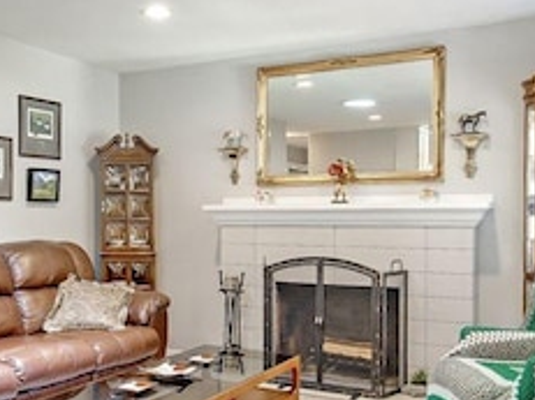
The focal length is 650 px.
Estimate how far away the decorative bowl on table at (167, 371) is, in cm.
327.0
